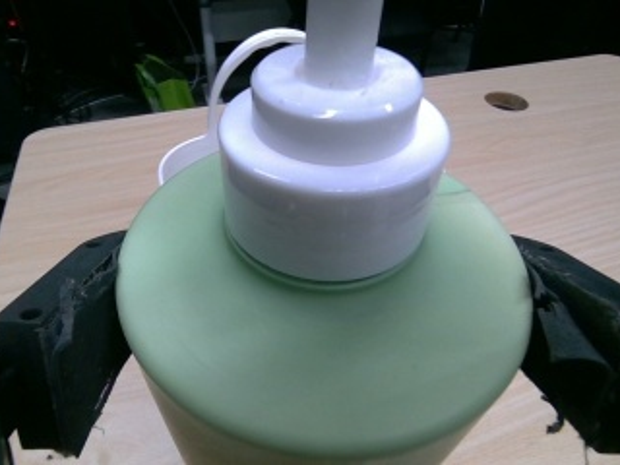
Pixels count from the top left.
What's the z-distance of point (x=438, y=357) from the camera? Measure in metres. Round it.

About 0.07 m.

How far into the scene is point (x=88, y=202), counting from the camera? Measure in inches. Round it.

About 14 in.

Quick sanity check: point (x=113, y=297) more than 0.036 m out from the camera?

Yes.

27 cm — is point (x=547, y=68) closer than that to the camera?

No.

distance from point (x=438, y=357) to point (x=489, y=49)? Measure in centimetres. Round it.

About 182 cm.

